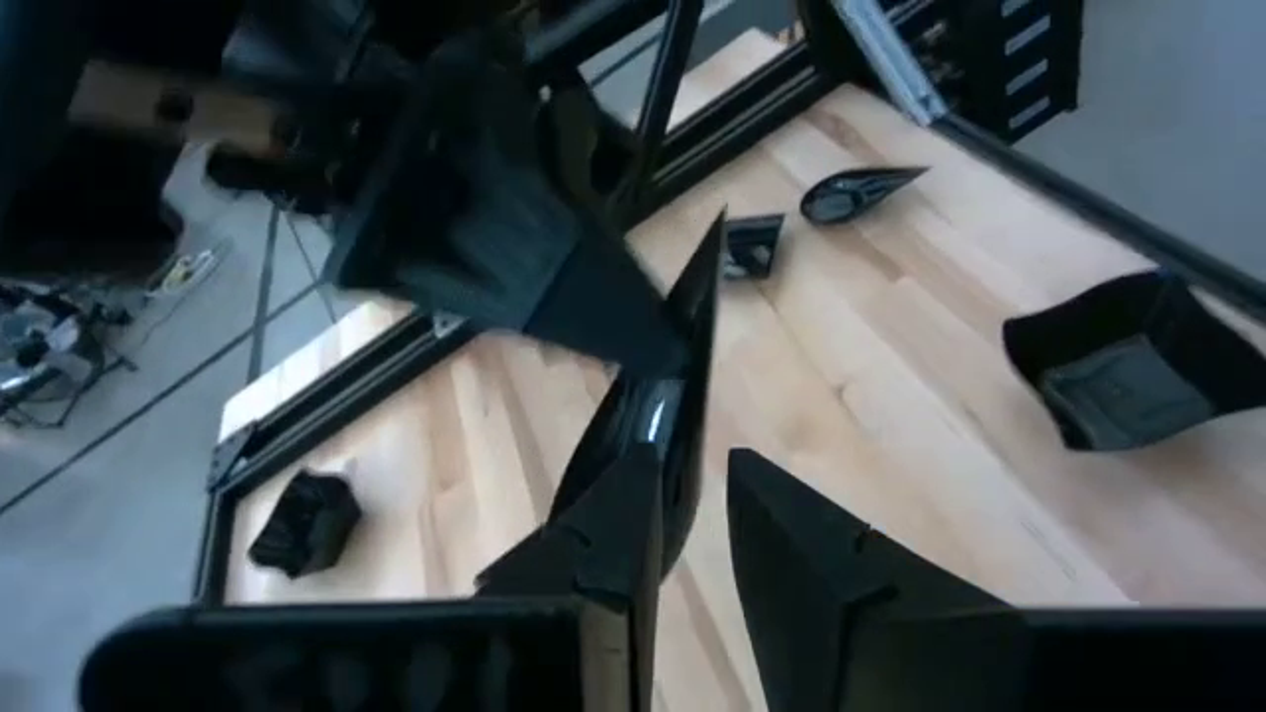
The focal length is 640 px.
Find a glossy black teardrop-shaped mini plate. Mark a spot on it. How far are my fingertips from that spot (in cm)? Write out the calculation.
Where the fingertips would meet: pixel (698, 474), depth ≈ 11.0 cm
Glossy black teardrop-shaped mini plate: pixel (851, 190), depth ≈ 47.9 cm
Forward = object depth - fingertip depth = 47.9 - 11.0 = 36.9 cm
Right of the fingertips ≈ 15.0 cm
Down from the fingertips ≈ -14.7 cm
Total distance = sqrt(forward^2 + right^2 + down^2) = sqrt(36.9^2 + 15.0^2 + (-14.7)^2) = 42.5 cm
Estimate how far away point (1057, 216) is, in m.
0.40
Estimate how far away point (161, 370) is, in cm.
309.3
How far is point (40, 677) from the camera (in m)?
2.13
